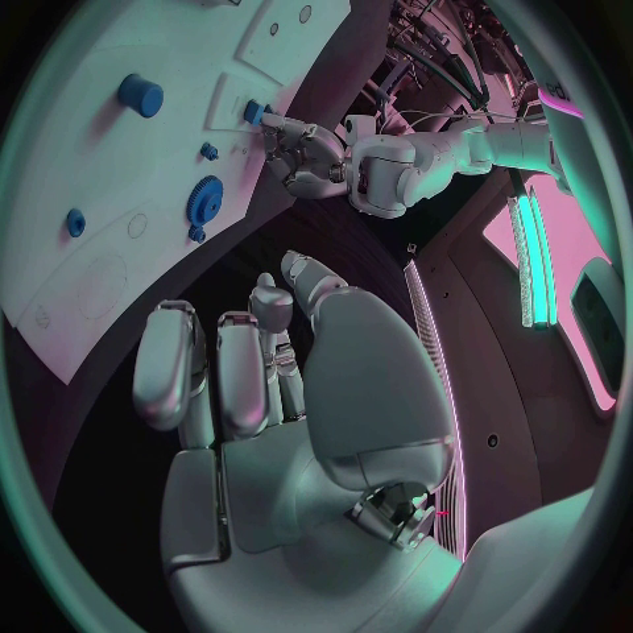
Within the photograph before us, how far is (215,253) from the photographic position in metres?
0.34

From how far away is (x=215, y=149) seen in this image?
5.71 inches

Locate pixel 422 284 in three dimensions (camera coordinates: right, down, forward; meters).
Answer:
(1.582, -0.363, 2.227)

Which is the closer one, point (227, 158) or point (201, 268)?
point (227, 158)

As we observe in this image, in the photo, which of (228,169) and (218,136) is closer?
(218,136)

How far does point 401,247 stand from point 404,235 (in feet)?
0.53

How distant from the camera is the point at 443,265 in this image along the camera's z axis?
77.33 inches

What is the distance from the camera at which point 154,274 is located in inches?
7.10

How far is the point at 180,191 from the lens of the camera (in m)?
0.15

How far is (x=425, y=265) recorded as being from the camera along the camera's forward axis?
2.30 meters

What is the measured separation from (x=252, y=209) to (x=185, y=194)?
247 millimetres

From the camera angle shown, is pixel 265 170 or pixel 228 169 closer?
pixel 228 169

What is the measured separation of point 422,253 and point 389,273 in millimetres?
864

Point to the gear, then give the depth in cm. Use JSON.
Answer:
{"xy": [205, 197], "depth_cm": 18.3}

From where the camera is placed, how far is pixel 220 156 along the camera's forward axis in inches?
6.91

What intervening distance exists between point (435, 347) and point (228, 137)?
217.5 cm

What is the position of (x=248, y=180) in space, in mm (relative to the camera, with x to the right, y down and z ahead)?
(-116, -200, 278)

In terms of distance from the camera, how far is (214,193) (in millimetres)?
191
